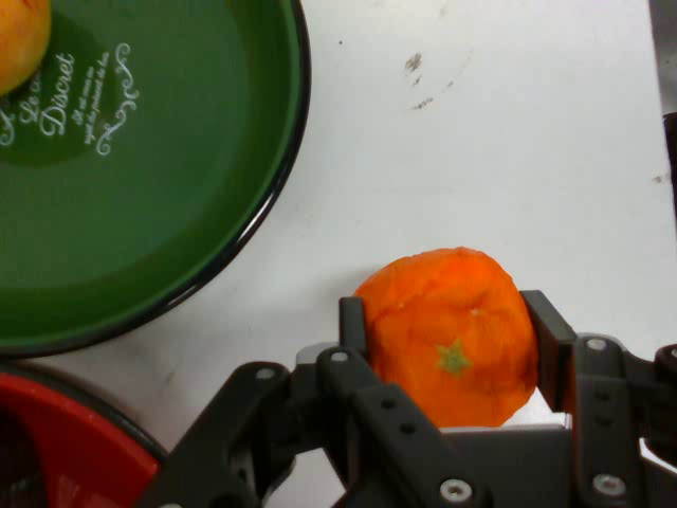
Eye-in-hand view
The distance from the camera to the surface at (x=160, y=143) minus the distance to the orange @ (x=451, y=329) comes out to 10.5 cm.
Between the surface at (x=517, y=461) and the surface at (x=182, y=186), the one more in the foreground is the surface at (x=517, y=461).
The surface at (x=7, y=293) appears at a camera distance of 26.4 cm.
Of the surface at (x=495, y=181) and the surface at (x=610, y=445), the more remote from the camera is the surface at (x=495, y=181).
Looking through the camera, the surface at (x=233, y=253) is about 24.0 cm away.
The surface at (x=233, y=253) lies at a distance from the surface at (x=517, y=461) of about 15.4 cm.
